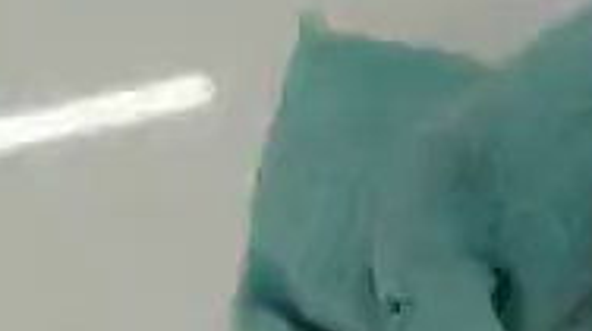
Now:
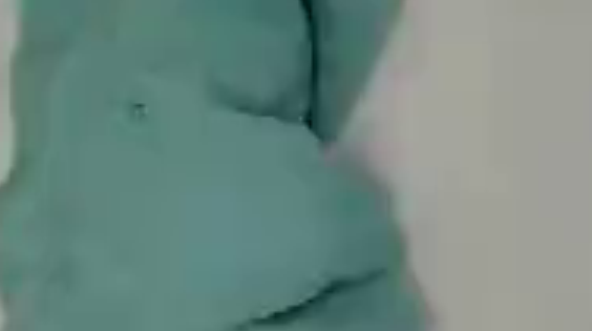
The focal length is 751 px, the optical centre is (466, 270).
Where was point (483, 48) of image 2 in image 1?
out of view
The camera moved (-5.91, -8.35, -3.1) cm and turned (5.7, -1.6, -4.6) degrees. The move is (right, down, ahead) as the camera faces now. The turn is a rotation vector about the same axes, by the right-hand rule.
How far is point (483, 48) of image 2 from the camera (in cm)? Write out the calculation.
Same point in image 1: out of view, so can't triangulate
Depth ≈ 33.7 cm
